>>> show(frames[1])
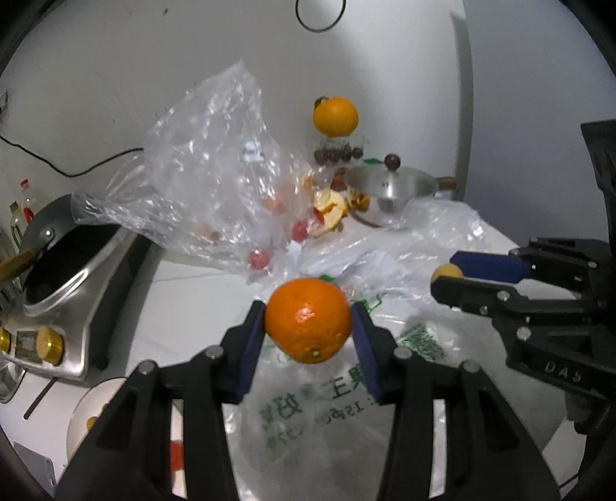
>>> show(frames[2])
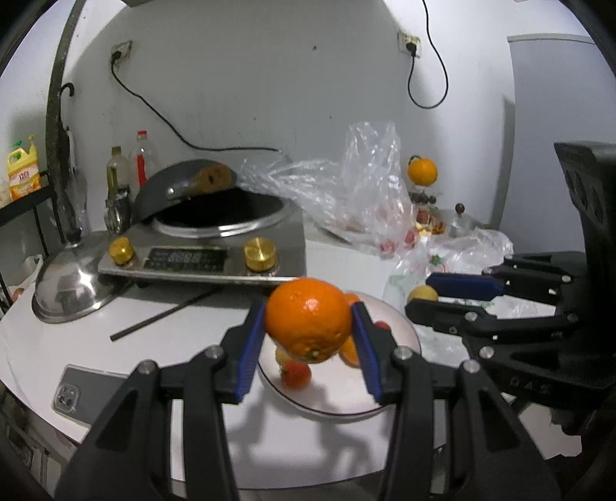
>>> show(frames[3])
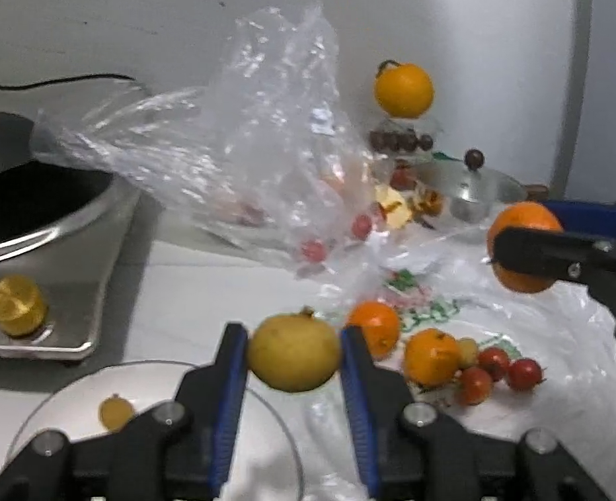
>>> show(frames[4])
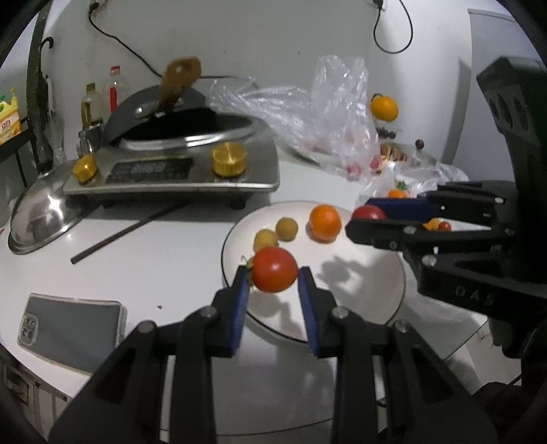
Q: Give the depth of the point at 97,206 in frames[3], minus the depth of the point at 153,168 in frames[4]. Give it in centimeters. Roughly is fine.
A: 12 centimetres
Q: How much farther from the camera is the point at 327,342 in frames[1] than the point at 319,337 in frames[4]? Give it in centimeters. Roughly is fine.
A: 3 centimetres
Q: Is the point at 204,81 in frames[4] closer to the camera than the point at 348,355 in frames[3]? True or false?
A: false
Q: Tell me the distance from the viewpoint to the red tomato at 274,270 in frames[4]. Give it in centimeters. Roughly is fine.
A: 11 centimetres
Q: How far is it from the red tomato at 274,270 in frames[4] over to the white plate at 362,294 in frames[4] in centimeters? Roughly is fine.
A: 12 centimetres
